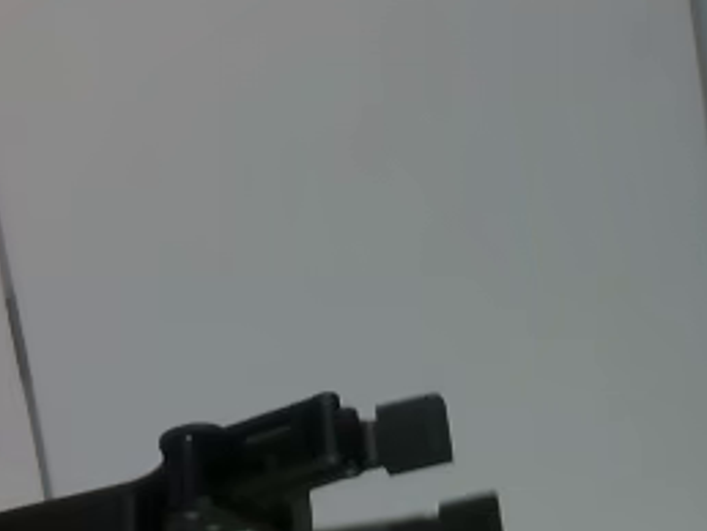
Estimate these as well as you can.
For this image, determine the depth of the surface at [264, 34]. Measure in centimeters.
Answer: Its depth is about 88 cm.
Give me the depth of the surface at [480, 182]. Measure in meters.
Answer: 0.91 m from the camera.
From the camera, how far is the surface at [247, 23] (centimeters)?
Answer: The depth is 88 cm.
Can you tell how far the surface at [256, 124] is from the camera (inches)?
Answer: 35 in, roughly.
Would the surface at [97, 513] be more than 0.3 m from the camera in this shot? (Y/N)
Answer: Y.
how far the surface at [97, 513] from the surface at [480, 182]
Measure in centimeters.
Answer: Approximately 47 cm.
